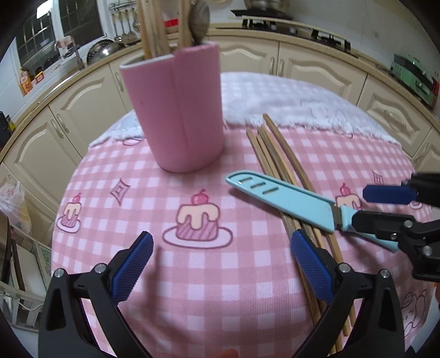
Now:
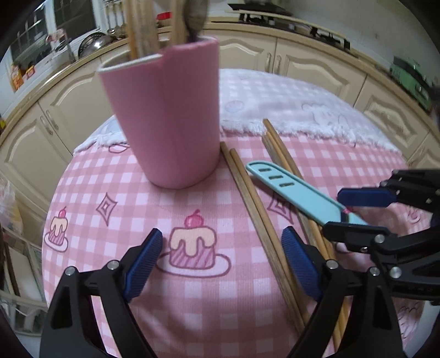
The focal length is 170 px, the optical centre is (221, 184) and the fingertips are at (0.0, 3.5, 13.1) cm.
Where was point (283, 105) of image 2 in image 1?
[283, 102]
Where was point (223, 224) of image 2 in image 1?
[226, 201]
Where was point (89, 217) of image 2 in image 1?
[103, 200]
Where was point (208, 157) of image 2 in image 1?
[214, 145]
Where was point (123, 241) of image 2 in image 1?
[134, 218]
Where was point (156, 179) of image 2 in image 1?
[166, 164]
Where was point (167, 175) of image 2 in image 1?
[177, 160]
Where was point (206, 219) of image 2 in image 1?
[210, 197]
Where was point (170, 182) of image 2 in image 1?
[179, 166]
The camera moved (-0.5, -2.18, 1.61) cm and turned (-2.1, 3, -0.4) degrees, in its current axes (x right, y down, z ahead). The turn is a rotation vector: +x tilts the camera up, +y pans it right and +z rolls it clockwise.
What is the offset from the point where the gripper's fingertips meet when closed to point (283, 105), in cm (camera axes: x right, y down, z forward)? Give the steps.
In image 1: (283, 102)
Lens distortion: too large to triangulate
Estimated depth: about 21.5 cm
Right of the camera: about 8.9 cm
Down from the camera: about -11.3 cm
Offset = (right, down, depth) - fingertips = (8.9, -11.3, 21.5) - (0.0, 3.5, 13.1) = (8.9, -14.8, 8.4) cm
Between the fingers? no
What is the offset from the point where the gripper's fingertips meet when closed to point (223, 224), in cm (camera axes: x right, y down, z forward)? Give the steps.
In image 1: (226, 201)
Lens distortion: small
Corrected for the turn = (226, 201) rotated by (2.1, -3, 0.4) degrees = (217, 195)
Parallax in y = 195 - 224 = -29 px
Pixels from centre = 195 - 184 = 11 px
Depth = (focal length * move down - pixels from centre * move ahead) / parallax = (170 * (-2.18) - 11 * 1.61) / (-29) = (-370.6 - 17.71) / (-29) = -388.31 / (-29) = 13.4 cm
Right of the camera = (x - centre x) * depth / focal length = (223 - 221) * 13.4 / 170 = 0.2 cm
Down from the camera = (y - centre y) * depth / focal length = (224 - 184) * 13.4 / 170 = 3.2 cm
Offset = (right, down, depth) - fingertips = (0.2, 3.2, 13.4) - (0.0, 3.5, 13.1) = (0.2, -0.3, 0.3) cm
Between the fingers? yes
